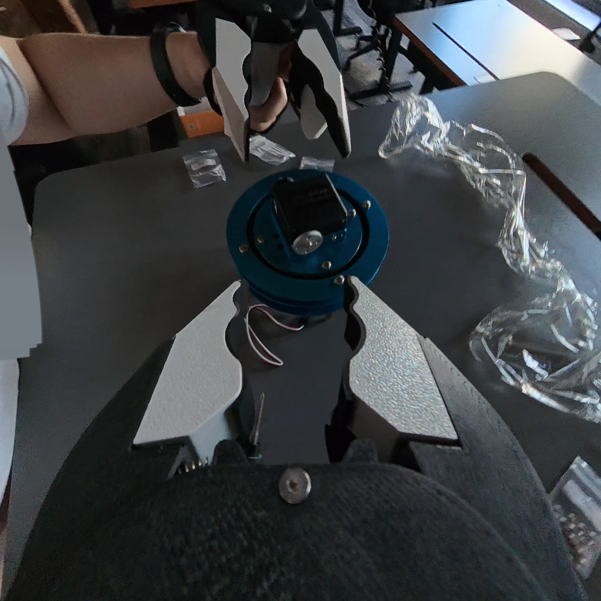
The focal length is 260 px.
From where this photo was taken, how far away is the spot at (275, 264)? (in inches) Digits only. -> 7.0
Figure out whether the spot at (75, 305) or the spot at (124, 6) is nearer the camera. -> spot at (75, 305)
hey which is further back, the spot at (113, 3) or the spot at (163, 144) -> spot at (113, 3)
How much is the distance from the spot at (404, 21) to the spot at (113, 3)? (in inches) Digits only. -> 76.0
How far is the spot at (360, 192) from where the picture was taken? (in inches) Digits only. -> 8.1
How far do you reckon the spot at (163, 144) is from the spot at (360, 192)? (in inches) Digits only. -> 43.5
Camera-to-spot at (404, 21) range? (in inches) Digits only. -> 59.6
